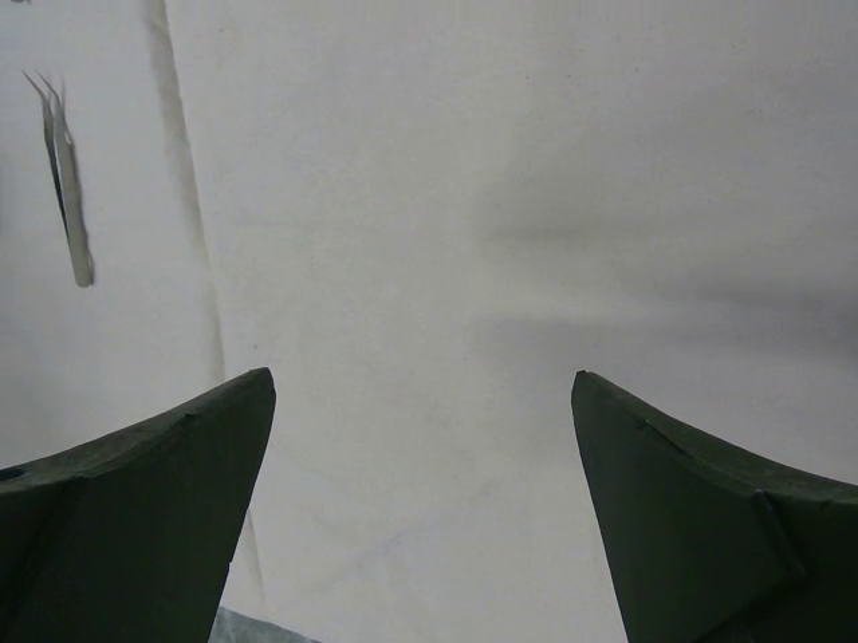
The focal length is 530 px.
Along the direction of approach, how far does the tweezers lie ahead of the tips? Answer: Around 186 millimeters to go.
Is the target, the tweezers, left or right of where the fingers are? Answer: Easy: left.
